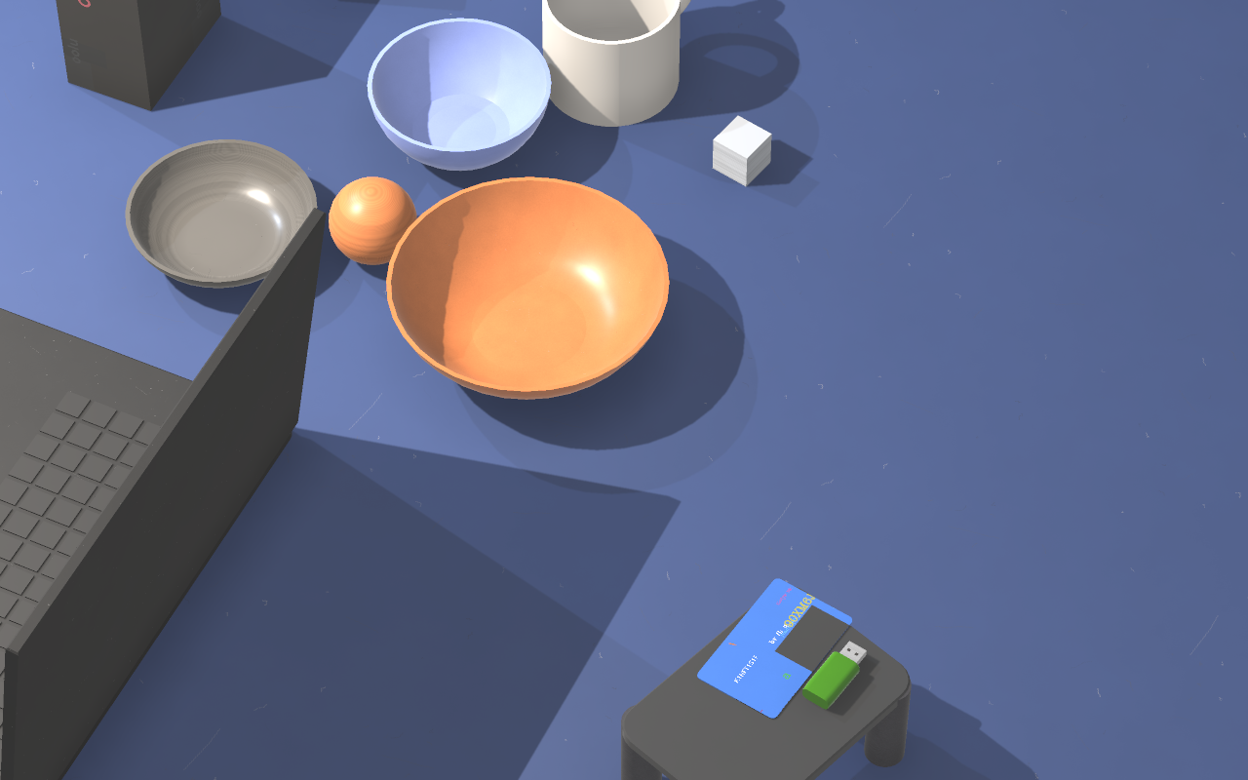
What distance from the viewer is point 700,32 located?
2744 mm

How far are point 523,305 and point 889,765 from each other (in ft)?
1.36

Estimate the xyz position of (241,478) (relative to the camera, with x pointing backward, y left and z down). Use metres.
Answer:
(-2.443, 0.231, 0.053)

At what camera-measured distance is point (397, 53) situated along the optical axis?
2.67 metres

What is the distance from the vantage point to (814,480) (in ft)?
8.21

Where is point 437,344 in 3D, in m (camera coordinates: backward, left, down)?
(-2.551, 0.118, -0.029)

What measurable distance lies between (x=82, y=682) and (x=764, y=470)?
1.510 ft

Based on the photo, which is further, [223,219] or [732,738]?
[223,219]

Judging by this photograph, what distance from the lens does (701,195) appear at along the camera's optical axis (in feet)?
8.70

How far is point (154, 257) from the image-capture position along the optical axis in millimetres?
2592

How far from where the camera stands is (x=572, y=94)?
8.779 feet

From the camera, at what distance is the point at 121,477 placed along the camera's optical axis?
2.48 m

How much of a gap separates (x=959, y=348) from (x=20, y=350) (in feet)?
1.95

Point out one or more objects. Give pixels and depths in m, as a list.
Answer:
- USB stick (834, 676): 2.313 m
- bowl (459, 93): 2.700 m

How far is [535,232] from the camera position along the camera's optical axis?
2.60m

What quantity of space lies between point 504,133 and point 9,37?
13.76 inches

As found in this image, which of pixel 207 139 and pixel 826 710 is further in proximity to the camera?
pixel 207 139

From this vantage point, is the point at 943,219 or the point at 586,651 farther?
the point at 943,219
